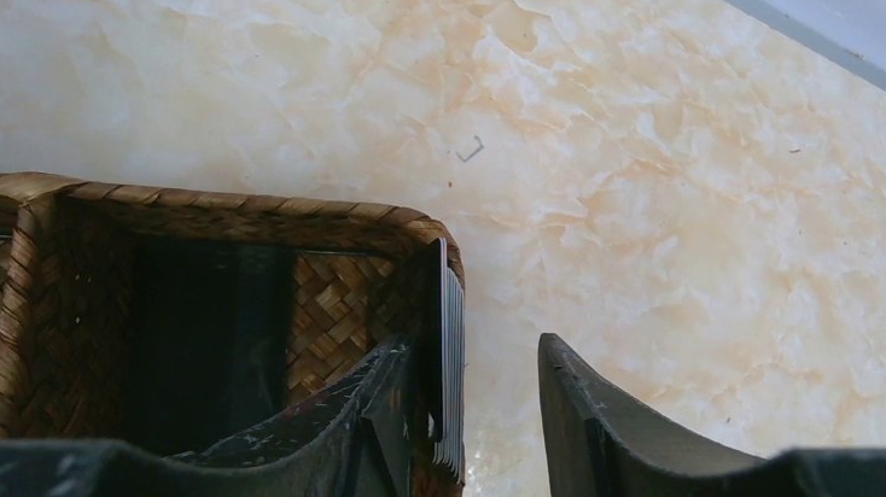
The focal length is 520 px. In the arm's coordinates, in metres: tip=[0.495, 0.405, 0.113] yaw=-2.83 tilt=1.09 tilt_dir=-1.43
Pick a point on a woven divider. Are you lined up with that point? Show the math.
Woven divider: at (52, 366)
Where the gripper would land if it went straight down: (416, 353)
Offset right in the image ≈ -0.107 m
Offset up in the image ≈ -0.007 m
Image right, in the arm's axes = (cos(yaw), sin(yaw)) = (cos(-2.83), sin(-2.83)) = (-0.952, -0.307)
Image up, in the arm's axes = (-sin(yaw), cos(yaw)) = (0.307, -0.952)
Move = offset right × image right + offset up × image up = -0.107 × (-0.952, -0.307) + (-0.007) × (0.307, -0.952) = (0.100, 0.040) m
New position = tip + move = (0.495, 0.405) + (0.100, 0.040) = (0.595, 0.445) m
Length of the move = √(0.100² + 0.040²) = 0.108 m
Lined up (within 0.02 m)? 0.108 ≥ 0.02, so no
